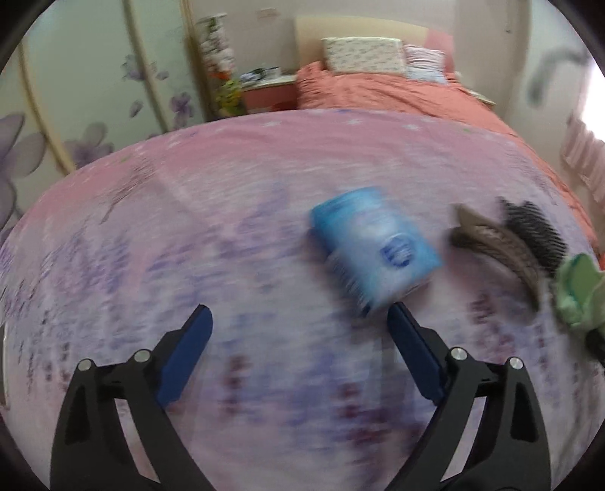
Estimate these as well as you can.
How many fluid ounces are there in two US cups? Two US cups hold 16 US fluid ounces.
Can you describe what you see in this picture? My two gripper fingers reach over a pink and purple patterned surface with a few small items on it, and a bed stands in the background of the room.
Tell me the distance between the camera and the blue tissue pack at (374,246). 114 mm.
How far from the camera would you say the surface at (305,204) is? 166 mm.
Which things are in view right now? I can see a light blue packet, a brownish curved item, a dark textured item, a pale green item, a patterned surface, a bed with pillows, a bedside table and floral panels.
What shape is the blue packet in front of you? Roughly rectangular
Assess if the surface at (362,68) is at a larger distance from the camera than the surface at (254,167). Yes.
